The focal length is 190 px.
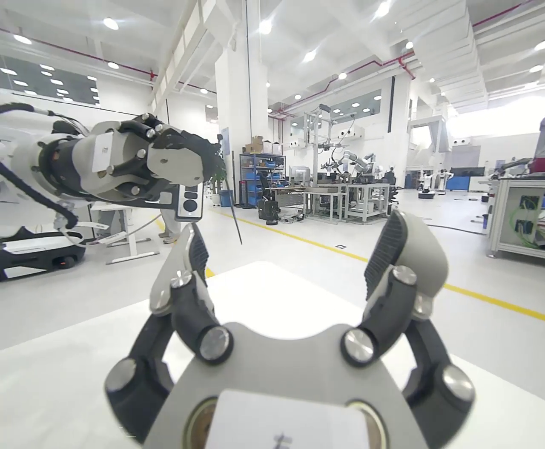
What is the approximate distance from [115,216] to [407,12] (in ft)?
19.877

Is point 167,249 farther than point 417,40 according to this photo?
No

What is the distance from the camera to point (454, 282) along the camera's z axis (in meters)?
1.745

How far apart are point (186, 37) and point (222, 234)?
4.935 meters

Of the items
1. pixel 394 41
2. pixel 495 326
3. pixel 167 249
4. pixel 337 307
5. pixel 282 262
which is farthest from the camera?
pixel 394 41

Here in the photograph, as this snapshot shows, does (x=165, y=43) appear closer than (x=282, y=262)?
No

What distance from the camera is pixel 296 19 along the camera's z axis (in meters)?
4.218

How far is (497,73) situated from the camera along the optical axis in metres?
5.018

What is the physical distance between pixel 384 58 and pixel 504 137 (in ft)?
13.160

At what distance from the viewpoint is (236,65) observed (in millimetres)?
4669

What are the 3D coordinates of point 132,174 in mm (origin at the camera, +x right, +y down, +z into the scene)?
(-144, -33, 174)

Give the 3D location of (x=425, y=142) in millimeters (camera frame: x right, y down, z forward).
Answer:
(4351, -2167, 6031)

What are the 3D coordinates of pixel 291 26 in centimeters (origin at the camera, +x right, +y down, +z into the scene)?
(4.5, -423.8, 438.2)

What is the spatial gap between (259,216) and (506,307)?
377.4 centimetres

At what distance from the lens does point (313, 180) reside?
446.4cm

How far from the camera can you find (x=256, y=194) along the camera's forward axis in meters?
5.178

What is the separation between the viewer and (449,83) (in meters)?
5.099

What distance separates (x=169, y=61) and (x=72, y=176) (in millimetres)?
7315

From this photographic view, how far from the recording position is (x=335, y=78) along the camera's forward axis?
595.7 centimetres

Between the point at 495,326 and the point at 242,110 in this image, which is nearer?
the point at 495,326

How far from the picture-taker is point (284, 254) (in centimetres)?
246.5

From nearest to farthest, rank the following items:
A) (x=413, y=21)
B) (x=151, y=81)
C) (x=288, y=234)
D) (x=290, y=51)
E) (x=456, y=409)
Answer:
(x=456, y=409) < (x=288, y=234) < (x=413, y=21) < (x=290, y=51) < (x=151, y=81)

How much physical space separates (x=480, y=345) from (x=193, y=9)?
22.806 ft
